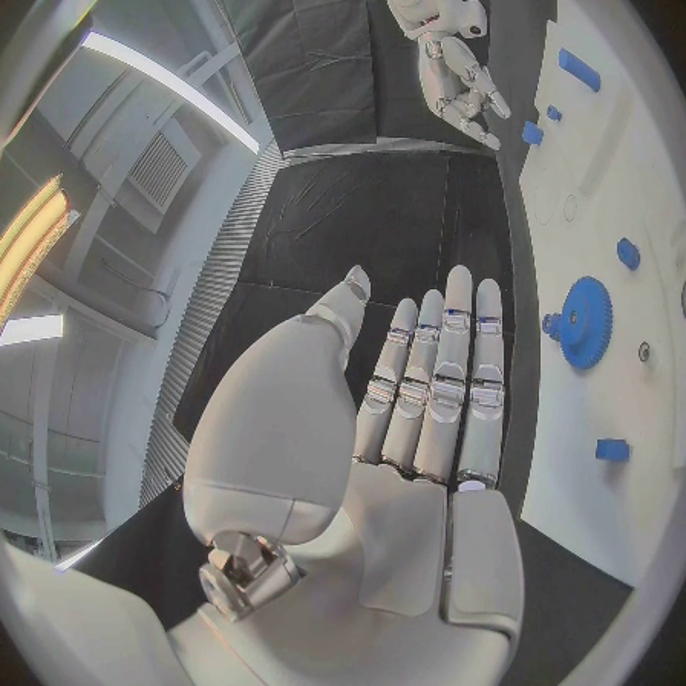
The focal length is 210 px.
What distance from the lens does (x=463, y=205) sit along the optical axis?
2.406 ft

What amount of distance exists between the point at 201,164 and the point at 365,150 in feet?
5.534

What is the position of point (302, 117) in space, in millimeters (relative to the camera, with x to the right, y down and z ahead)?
(-235, -1087, 949)

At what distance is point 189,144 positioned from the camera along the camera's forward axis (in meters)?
1.272

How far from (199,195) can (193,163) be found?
1.113ft

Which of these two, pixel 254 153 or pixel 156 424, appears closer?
pixel 156 424

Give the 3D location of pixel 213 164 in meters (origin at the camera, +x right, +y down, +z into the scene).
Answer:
(-1.255, -1.404, 1.501)

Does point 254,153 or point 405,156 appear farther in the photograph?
point 254,153

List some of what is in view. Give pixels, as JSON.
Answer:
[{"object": "gear", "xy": [587, 323]}]

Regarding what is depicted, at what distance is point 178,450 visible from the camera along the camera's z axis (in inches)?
33.45

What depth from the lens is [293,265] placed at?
922 millimetres

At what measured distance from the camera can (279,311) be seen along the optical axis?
86.7cm

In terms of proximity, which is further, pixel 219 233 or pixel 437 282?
pixel 219 233

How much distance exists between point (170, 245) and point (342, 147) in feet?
4.869

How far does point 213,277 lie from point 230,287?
0.222 meters

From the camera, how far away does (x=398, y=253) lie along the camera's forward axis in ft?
2.527

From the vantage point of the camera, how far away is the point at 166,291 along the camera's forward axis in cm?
122.0

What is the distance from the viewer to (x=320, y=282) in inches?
33.41
